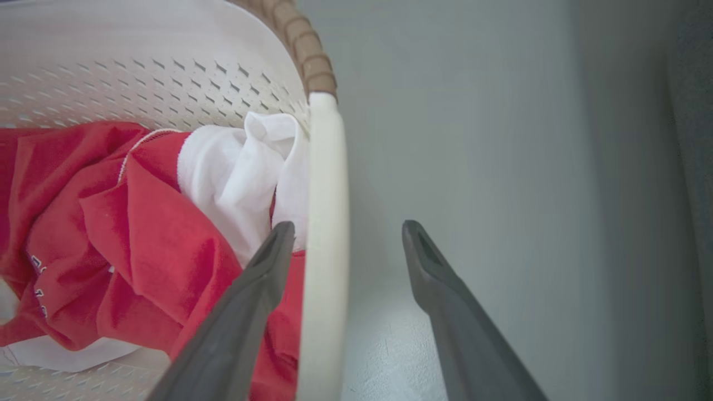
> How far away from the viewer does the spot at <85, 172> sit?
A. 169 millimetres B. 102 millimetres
A.
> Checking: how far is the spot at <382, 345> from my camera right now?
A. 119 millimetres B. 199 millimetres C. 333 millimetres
B.
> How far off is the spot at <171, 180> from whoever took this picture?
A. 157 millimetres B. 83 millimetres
A.
